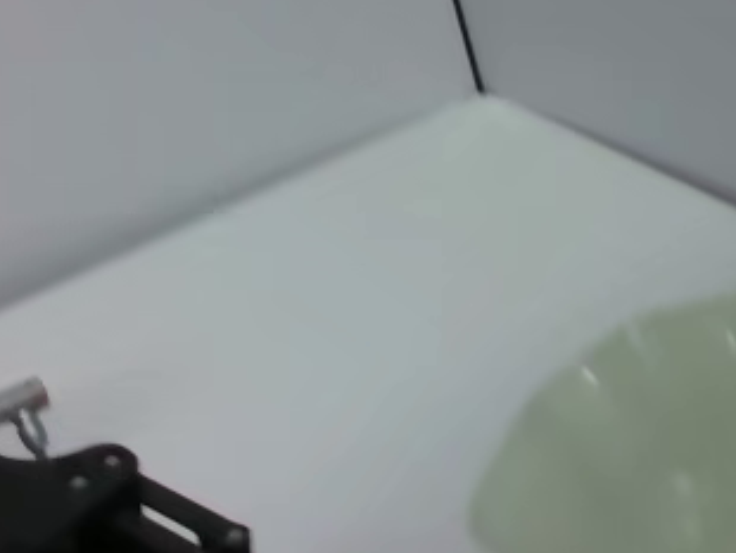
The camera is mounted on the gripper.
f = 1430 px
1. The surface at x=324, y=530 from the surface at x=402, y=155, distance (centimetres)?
35.1 centimetres
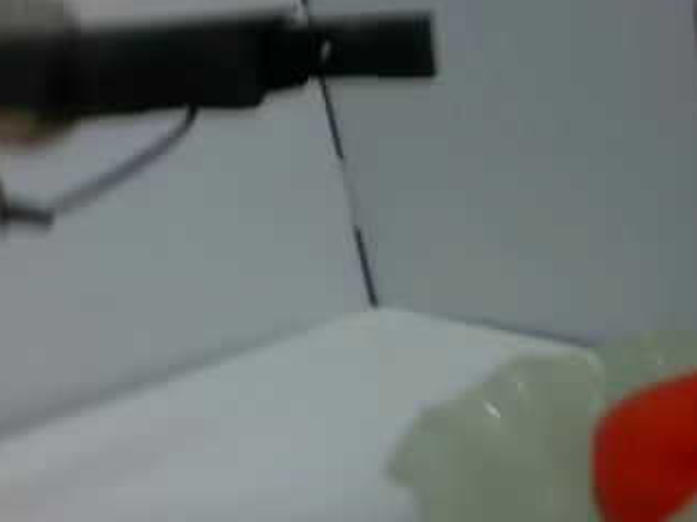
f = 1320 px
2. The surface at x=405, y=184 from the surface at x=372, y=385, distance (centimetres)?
17.6 centimetres
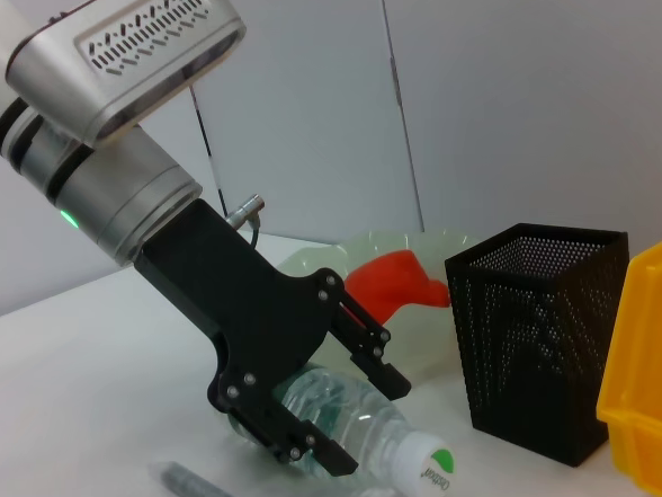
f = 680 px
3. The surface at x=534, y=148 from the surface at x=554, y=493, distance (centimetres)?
31.7 centimetres
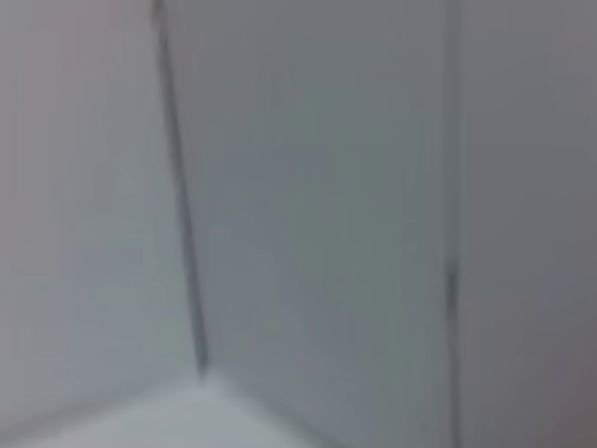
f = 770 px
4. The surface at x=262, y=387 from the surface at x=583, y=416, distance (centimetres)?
39.8 centimetres
